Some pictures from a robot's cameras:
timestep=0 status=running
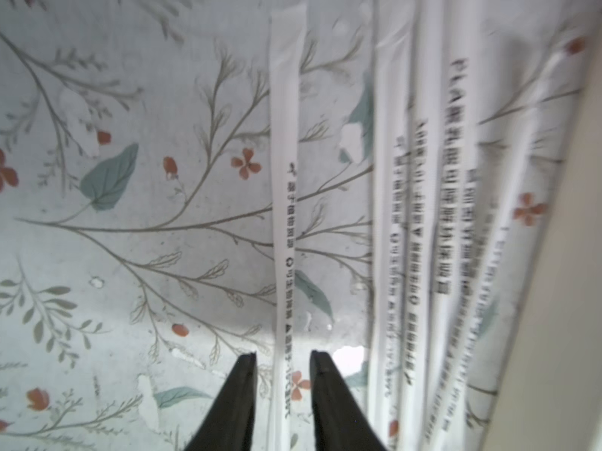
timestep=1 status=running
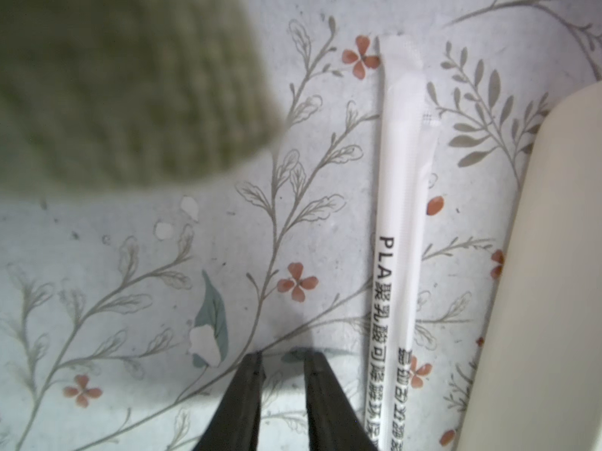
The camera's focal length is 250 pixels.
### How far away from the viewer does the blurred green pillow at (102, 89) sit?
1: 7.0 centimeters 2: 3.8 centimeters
1: 7.0 centimeters

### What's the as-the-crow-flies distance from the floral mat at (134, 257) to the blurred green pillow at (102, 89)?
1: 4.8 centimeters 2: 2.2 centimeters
1: 4.8 centimeters

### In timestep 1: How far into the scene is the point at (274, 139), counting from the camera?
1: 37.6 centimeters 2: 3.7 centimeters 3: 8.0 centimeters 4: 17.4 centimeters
3: 8.0 centimeters

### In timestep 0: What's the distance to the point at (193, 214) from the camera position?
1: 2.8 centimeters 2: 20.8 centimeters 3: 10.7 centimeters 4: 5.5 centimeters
3: 10.7 centimeters

